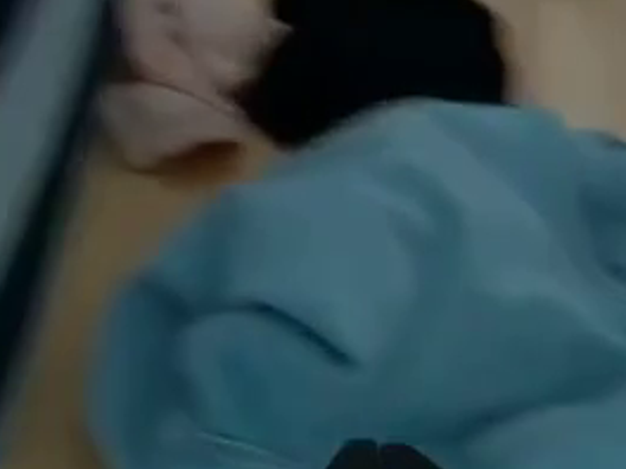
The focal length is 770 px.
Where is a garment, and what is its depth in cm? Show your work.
Position in the image: (387, 41)
Edges: (265, 57), (488, 11)
Apparent size = sqrt((488 - 265)**2 + (57 - 11)**2) = 228 px
True size ~ 12.1 cm
Depth = focal length * true size / apparent size = 770 * 12.1 / 228 = 40.9 cm
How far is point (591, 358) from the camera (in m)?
0.269
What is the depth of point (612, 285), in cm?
30.1
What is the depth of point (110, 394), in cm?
26.7
